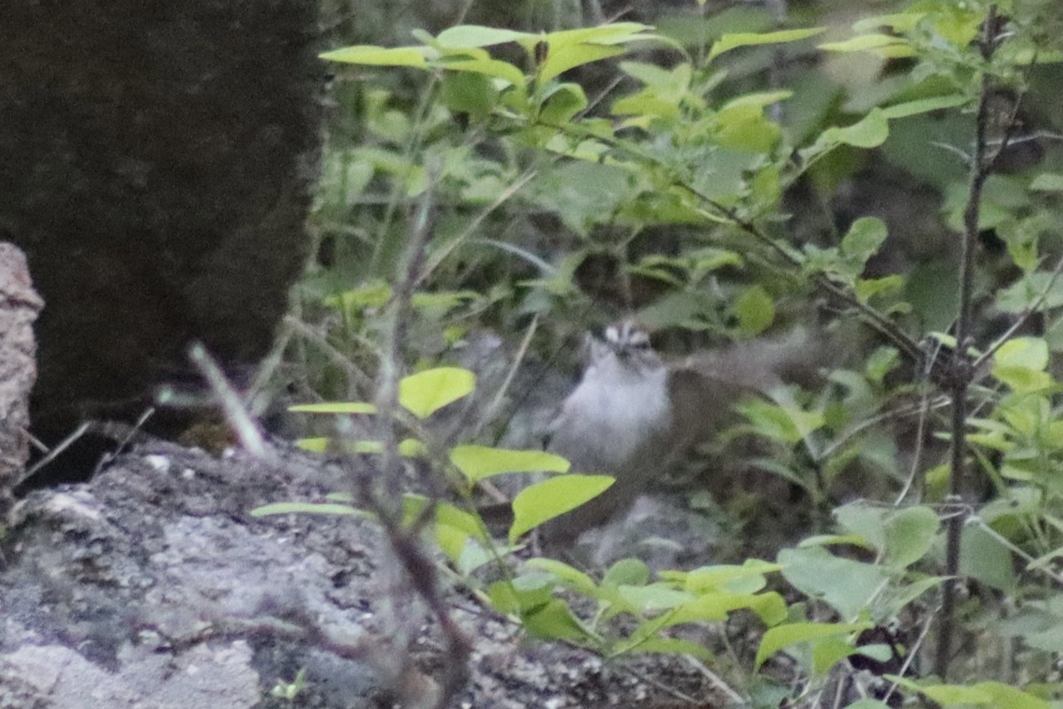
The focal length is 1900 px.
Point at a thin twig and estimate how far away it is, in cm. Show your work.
Position in the image: (961, 350)
Opposite edges: (945, 680), (993, 4)
Span in pixels = sqrt((993 - 945)**2 + (680 - 4)**2) = 678 px
True span ~ 33.2 cm
Distance from the camera = focal length * true span / span in pixels = 1900 * 33.2 / 678 = 93.0 cm
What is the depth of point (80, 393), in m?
1.015
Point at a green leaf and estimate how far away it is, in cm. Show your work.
Position in the image: (503, 462)
Opposite edges: (451, 460), (569, 464)
Span in pixels = sqrt((569 - 451)**2 + (464 - 460)**2) = 118 px
True span ~ 4.6 cm
Distance from the camera = focal length * true span / span in pixels = 1900 * 4.6 / 118 = 74.1 cm
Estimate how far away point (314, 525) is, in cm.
96.1
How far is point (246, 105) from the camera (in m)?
0.975
